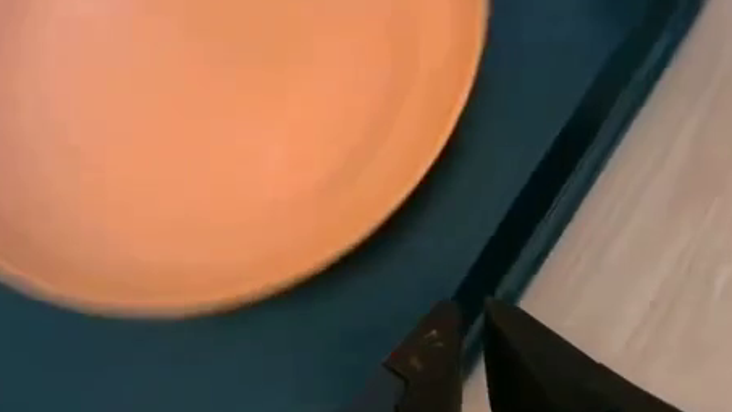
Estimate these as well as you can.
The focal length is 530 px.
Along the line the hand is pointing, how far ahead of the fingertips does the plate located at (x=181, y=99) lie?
about 14.8 centimeters
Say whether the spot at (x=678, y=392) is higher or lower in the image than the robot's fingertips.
lower
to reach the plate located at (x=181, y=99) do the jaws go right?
no
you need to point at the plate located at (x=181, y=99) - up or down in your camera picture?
up
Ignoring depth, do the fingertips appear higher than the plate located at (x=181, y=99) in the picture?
no
